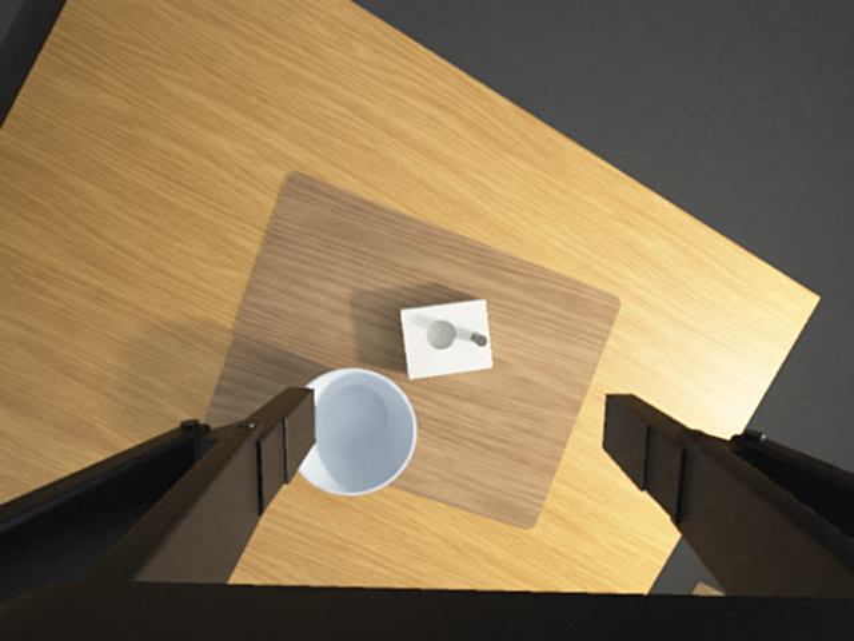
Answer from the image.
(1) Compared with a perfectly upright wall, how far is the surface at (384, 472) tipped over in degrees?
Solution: 21°
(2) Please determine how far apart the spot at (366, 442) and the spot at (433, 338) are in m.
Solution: 0.130 m
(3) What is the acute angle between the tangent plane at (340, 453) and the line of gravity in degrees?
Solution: 31°
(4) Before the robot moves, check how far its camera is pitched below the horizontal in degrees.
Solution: 83°
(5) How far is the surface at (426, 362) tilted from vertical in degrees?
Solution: 90°
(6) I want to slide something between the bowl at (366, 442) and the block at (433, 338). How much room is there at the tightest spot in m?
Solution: 0.021 m
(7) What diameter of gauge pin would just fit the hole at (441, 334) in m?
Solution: 0.031 m
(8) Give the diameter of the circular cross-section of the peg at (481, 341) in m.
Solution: 0.012 m
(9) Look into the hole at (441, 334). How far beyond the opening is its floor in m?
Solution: 0.015 m
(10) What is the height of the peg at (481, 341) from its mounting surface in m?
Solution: 0.026 m
